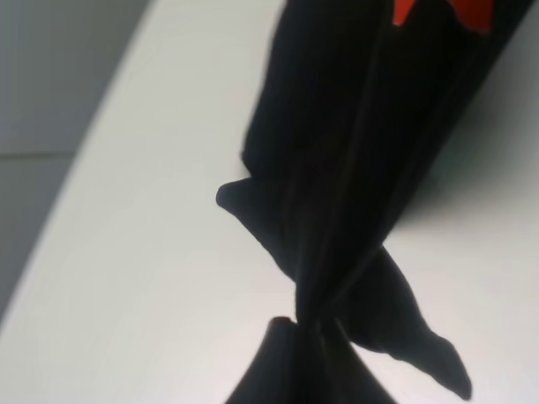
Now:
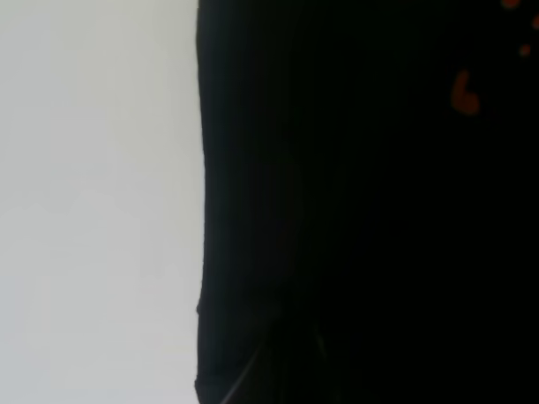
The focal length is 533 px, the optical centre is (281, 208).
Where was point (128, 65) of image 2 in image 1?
[271, 16]
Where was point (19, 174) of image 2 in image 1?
[205, 62]
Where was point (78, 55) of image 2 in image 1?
[245, 7]
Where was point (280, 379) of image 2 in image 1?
on the gripper
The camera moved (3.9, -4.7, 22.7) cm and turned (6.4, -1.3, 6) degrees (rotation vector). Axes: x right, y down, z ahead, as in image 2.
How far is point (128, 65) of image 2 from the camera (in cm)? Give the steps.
Same point in image 1: (271, 16)
Lens distortion: small
Without the rotation = (271, 16) rotated by (-6.4, 1.3, -6) degrees = (267, 82)
Parallax in x = 267 - 128 = 139 px
Pixels from centre = 267 - 281 = -14 px
Depth = (focal length * move right - pixels from centre * move ahead) / parallax = (533 * 3.9 - (-14) * 22.7) / 139 = (2078.7 - (-317.8)) / 139 = 2396.5 / 139 = 17.2 cm
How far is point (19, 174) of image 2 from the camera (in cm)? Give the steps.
Same point in image 1: (205, 62)
Lens distortion: small
Without the rotation = (205, 62) rotated by (-6.4, 1.3, -6) degrees = (208, 132)
Parallax in x = 208 - 19 = 189 px
Pixels from centre = 208 - 281 = -73 px
Depth = (focal length * move right - pixels from centre * move ahead) / parallax = (533 * 3.9 - (-73) * 22.7) / 189 = (2078.7 - (-1657.1)) / 189 = 3735.8 / 189 = 19.8 cm
